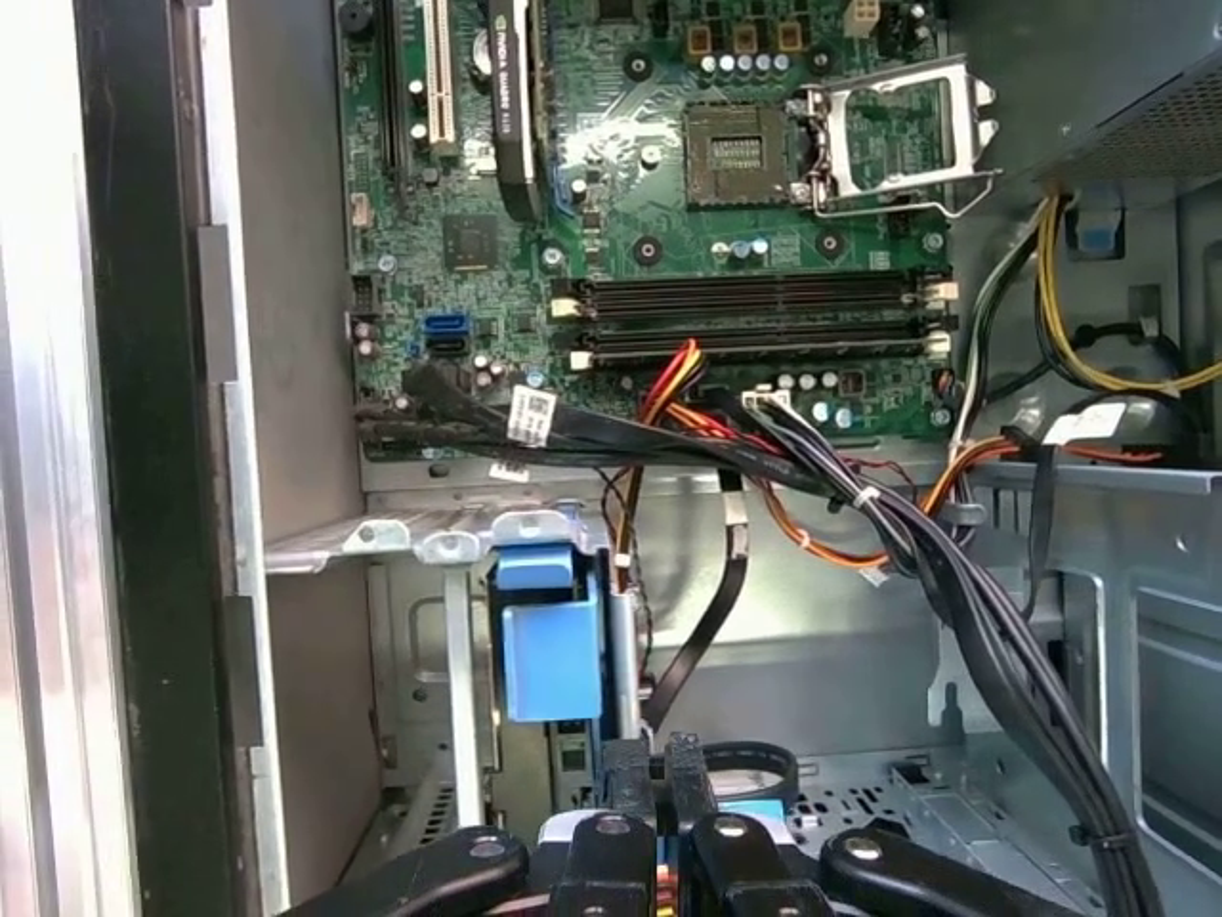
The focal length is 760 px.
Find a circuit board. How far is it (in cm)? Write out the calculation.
Position in the image: (663, 220)
Edge pixels: (348, 219), (942, 219)
Span in pixels = 942 − 348 = 594 px
Physical span ≈ 24.0 cm
Distance from the camera = focal length × physical span / span in pixels = 760 × 24.0 / 594 = 30.7 cm
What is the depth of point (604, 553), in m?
0.182
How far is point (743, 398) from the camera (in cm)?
28.8
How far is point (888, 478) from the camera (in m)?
0.310
